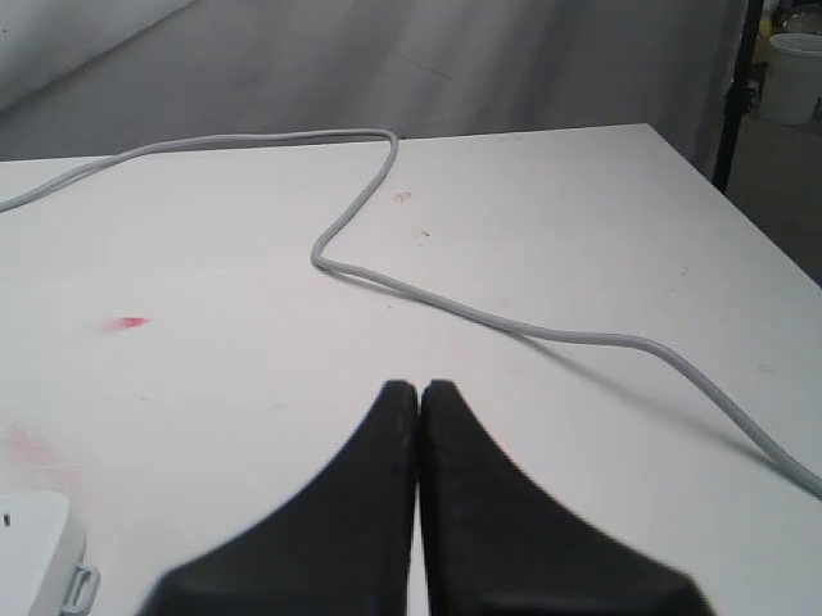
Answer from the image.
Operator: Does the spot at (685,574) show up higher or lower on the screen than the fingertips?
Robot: lower
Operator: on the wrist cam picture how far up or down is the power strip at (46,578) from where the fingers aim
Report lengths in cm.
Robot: 12.6 down
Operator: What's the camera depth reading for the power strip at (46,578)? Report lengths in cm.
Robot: 25.4
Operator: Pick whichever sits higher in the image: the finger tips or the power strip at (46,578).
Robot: the finger tips
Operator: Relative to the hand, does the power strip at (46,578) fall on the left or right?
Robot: left
